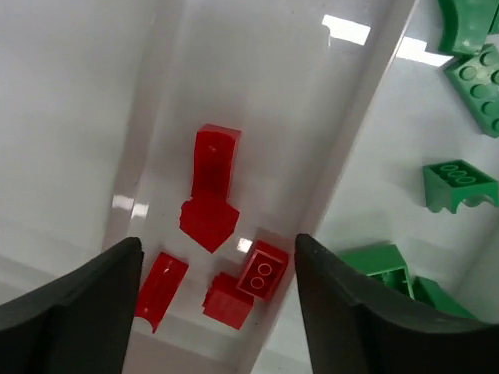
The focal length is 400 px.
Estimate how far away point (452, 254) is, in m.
0.18
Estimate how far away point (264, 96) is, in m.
0.17
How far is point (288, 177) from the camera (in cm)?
17.8
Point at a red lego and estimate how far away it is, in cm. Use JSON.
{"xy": [228, 305], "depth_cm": 18.6}
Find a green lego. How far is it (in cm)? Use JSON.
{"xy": [482, 79], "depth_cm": 14.6}
